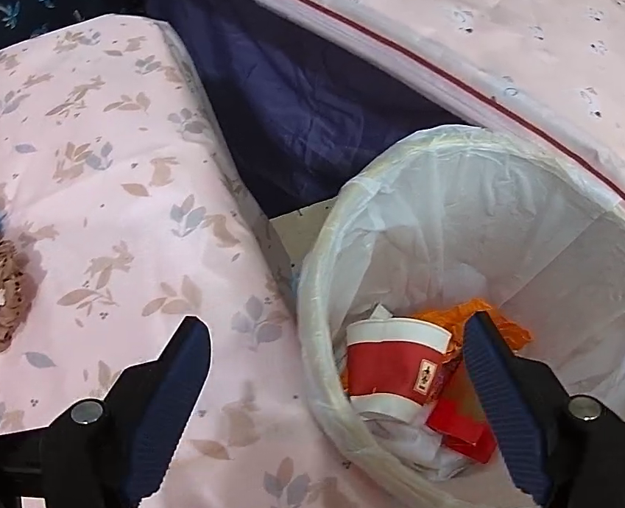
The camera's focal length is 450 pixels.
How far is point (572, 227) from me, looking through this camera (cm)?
30.6 cm.
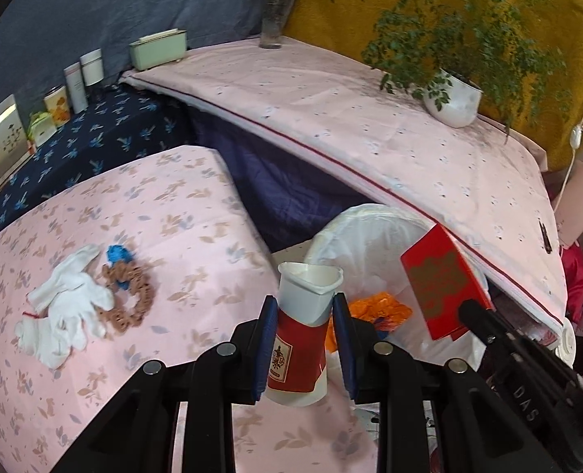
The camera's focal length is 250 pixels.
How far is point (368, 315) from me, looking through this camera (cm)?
40.7 cm.
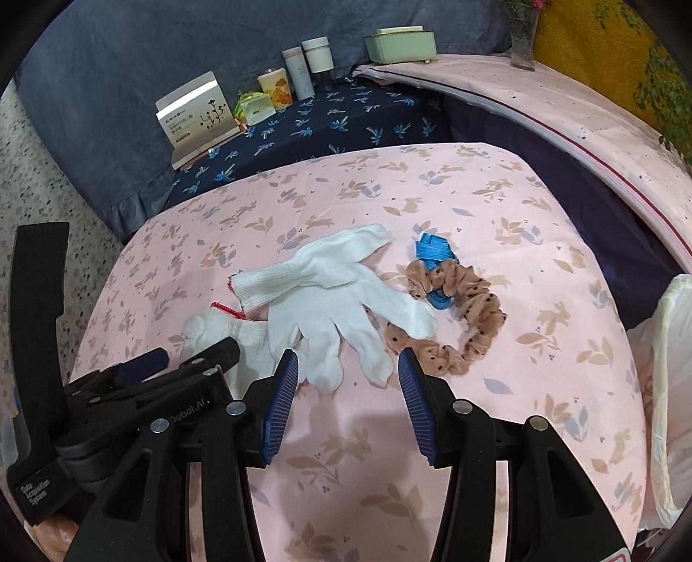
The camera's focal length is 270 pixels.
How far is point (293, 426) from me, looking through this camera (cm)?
15.2 cm.
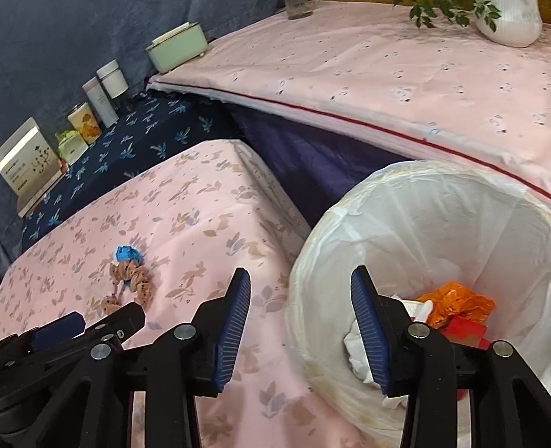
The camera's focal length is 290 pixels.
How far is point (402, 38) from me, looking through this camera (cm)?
46.6 cm.
